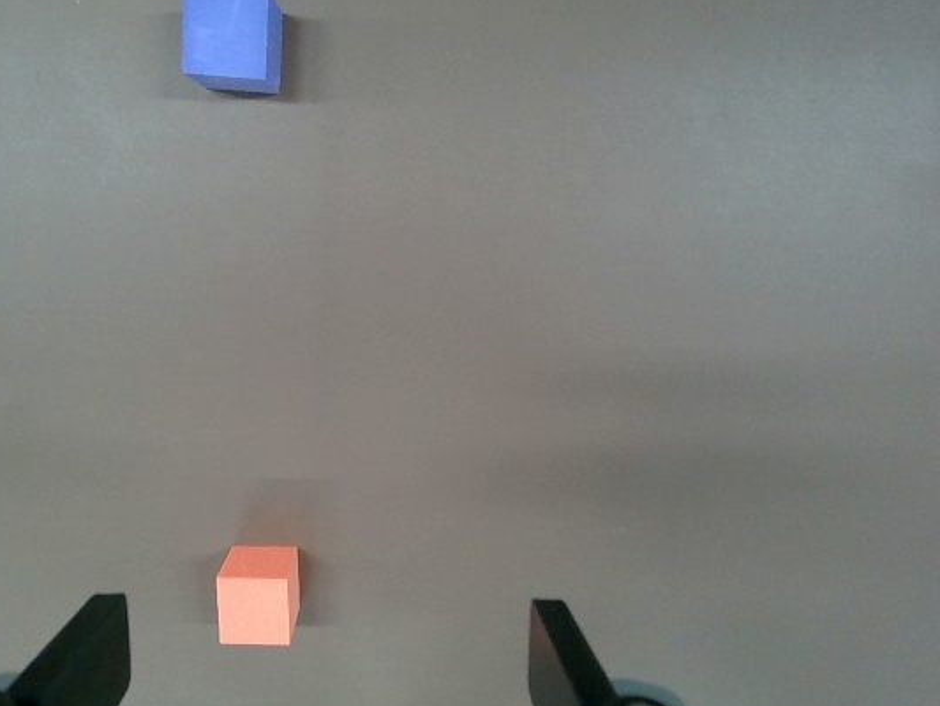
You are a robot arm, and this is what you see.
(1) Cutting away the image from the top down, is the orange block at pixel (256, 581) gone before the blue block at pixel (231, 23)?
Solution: No.
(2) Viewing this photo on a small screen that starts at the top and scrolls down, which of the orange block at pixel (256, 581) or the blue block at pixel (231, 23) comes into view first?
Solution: The blue block.
